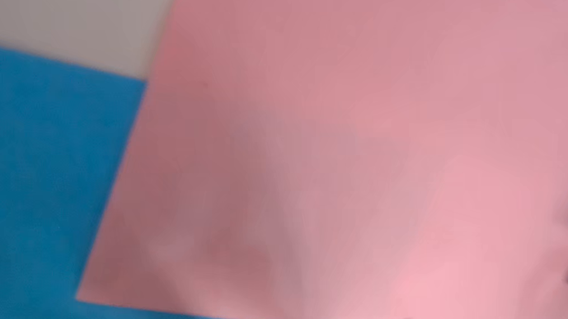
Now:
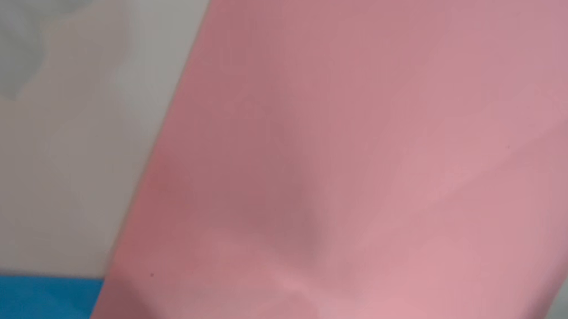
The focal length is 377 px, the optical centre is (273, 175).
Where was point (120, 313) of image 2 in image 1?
[168, 129]
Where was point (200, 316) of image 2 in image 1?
[262, 150]
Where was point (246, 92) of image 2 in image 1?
out of view
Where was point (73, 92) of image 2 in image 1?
out of view
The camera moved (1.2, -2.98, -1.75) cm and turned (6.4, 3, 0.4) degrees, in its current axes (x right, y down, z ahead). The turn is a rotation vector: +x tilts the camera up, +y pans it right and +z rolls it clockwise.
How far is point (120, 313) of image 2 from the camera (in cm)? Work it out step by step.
In image 1: (168, 129)
Lens distortion: small, but non-square pixels can throw off triangulation
Depth by eye ≈ 8.7 cm
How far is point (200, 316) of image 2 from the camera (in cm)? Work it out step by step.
In image 1: (262, 150)
Lens distortion: small, but non-square pixels can throw off triangulation
Depth by eye ≈ 9.6 cm
